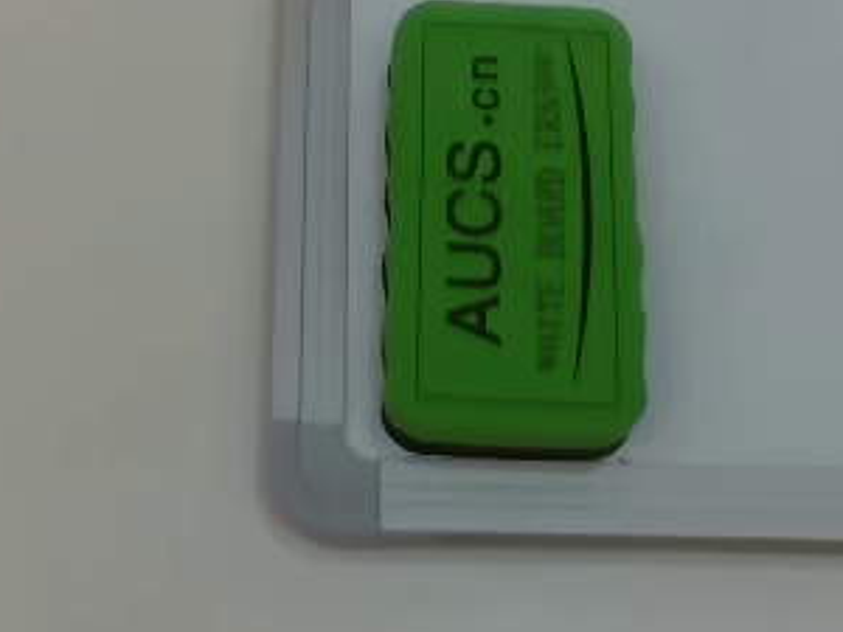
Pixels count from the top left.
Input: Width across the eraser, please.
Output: approx. 5.6 cm
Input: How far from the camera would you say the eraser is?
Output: approx. 38.5 cm
